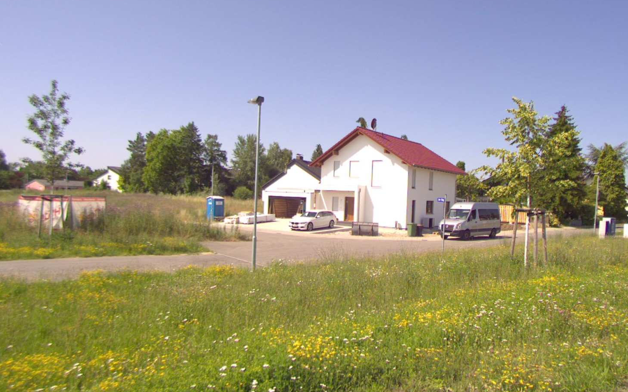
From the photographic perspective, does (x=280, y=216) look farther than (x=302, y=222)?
Yes

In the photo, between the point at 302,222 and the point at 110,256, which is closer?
the point at 110,256

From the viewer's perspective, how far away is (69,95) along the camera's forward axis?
1626 cm

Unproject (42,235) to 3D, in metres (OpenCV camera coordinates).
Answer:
(-9.46, 1.34, 15.55)

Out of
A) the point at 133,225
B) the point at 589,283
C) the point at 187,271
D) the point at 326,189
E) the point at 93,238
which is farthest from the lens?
the point at 326,189

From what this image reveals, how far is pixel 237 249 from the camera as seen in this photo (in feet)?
61.5

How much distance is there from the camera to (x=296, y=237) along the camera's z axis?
88.0ft

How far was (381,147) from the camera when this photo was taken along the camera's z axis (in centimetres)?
3562

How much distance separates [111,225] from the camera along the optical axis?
802 inches

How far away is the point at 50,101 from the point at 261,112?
8810 mm

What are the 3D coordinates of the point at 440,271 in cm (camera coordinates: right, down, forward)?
(305, 174, 1008)

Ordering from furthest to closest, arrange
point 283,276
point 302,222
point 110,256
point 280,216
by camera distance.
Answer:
1. point 280,216
2. point 302,222
3. point 110,256
4. point 283,276

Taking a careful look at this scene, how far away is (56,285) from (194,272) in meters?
3.09

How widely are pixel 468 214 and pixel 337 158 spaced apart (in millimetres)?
13715

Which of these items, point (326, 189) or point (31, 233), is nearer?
point (31, 233)

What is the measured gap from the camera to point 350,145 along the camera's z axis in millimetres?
37647

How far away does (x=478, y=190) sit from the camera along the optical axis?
5434 centimetres

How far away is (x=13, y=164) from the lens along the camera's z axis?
15.7m

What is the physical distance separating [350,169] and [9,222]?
2493 cm

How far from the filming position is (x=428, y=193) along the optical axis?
3689 centimetres

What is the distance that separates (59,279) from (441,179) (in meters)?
34.0

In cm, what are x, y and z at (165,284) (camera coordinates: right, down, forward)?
(-331, 193, 981)

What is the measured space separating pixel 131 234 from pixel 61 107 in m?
5.19
